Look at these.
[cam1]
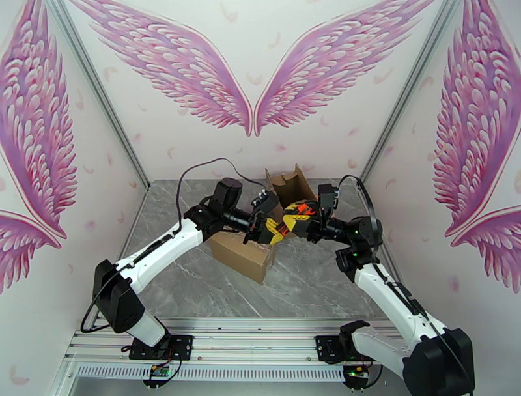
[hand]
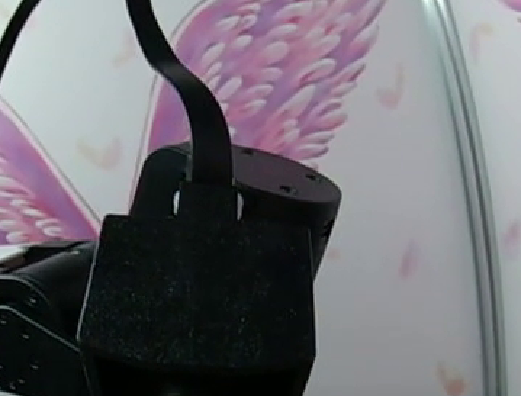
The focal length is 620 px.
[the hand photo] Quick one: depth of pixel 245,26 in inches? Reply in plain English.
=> It's 32 inches away.
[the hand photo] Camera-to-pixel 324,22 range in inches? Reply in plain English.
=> Looks like 34 inches.
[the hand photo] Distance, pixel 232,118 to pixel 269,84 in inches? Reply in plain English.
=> Around 3 inches, point to point.
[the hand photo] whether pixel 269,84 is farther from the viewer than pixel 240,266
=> Yes
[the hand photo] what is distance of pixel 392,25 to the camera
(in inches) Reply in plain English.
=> It's 34 inches away.
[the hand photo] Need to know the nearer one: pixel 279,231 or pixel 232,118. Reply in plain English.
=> Pixel 279,231 is closest.
